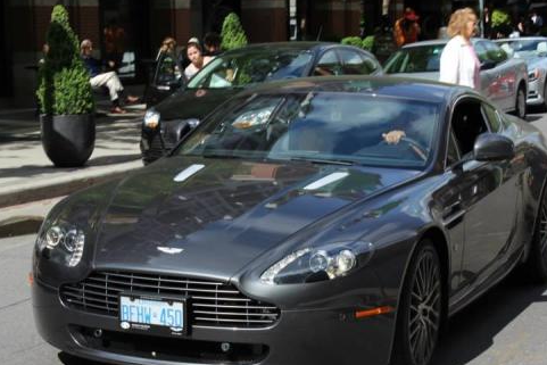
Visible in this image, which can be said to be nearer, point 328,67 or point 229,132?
point 229,132

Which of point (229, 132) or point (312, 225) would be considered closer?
point (312, 225)

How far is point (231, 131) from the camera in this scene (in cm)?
679

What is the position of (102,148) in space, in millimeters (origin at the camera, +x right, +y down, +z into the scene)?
(-2515, -503, 16396)

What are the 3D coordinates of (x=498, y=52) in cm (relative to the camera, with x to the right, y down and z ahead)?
(413, -238, 2055)

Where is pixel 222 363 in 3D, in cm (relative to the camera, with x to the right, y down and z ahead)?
(-23, 82, 504)

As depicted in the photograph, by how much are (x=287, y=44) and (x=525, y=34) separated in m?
27.5

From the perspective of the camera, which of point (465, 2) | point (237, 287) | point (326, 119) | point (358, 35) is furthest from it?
point (465, 2)

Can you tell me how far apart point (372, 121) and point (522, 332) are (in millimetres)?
1523

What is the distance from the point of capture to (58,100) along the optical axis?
45.6 ft

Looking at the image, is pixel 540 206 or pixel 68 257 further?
pixel 540 206

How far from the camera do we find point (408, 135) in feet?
21.1

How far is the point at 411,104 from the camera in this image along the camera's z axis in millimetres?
6682

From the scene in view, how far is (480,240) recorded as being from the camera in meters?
6.45

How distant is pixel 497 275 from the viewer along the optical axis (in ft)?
22.5

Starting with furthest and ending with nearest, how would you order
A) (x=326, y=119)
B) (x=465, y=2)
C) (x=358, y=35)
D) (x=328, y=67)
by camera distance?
(x=465, y=2) → (x=358, y=35) → (x=328, y=67) → (x=326, y=119)

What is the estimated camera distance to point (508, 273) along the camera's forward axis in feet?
23.5

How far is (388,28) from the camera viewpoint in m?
32.9

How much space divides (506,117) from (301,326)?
3467mm

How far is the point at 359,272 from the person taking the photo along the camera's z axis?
504cm

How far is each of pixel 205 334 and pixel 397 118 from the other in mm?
2164

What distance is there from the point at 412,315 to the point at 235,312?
3.25 feet

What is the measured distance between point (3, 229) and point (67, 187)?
2.32m
